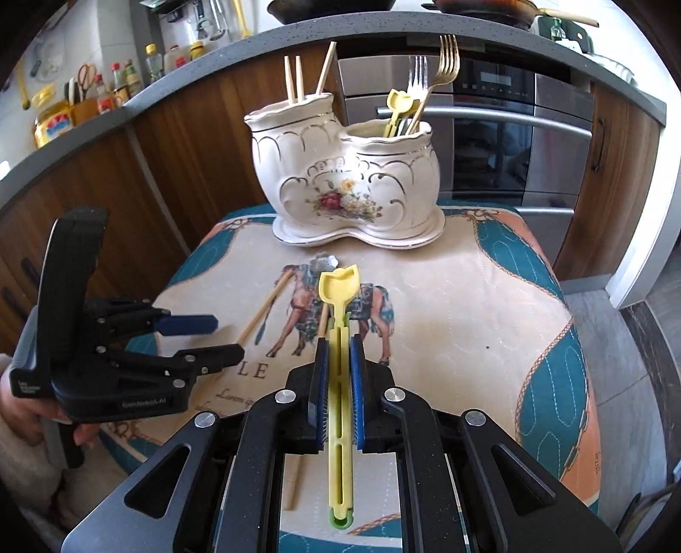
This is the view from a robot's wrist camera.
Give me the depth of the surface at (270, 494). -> 1.7 in
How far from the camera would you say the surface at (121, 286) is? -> 15.6 in
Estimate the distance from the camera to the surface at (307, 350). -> 7.6 in
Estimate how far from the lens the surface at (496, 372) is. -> 5.8 in
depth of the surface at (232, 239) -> 12.5 in
